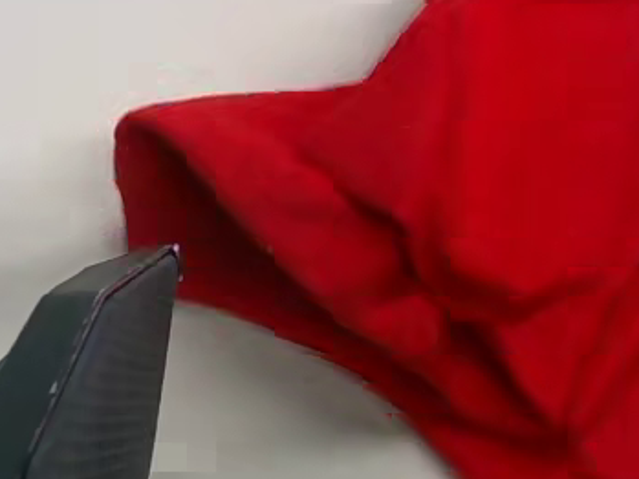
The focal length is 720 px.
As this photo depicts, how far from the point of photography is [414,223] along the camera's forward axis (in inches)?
4.54

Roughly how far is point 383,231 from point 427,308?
15 millimetres

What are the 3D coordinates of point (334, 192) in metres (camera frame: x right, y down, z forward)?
(0.002, -0.008, 0.116)

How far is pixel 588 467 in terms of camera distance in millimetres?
129

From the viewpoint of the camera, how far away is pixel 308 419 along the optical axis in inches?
4.90

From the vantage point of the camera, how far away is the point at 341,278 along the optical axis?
11.3cm

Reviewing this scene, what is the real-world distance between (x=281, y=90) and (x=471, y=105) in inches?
1.82

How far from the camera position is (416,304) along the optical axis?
119 millimetres

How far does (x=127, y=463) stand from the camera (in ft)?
0.258

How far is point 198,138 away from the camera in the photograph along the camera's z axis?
118mm

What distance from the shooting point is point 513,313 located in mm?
125

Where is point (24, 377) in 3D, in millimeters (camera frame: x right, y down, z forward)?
(-26, 12, 65)

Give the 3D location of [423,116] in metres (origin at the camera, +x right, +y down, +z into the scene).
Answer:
(0.018, -0.021, 0.122)

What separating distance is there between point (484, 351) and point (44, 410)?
85 millimetres

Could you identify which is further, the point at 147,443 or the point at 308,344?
the point at 308,344

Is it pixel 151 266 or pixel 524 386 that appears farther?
pixel 524 386

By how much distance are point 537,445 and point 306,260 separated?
5.7cm

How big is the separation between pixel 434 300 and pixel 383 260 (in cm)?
1.2

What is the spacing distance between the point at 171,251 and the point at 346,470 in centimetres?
5.1

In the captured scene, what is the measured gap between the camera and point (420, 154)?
11.8 centimetres
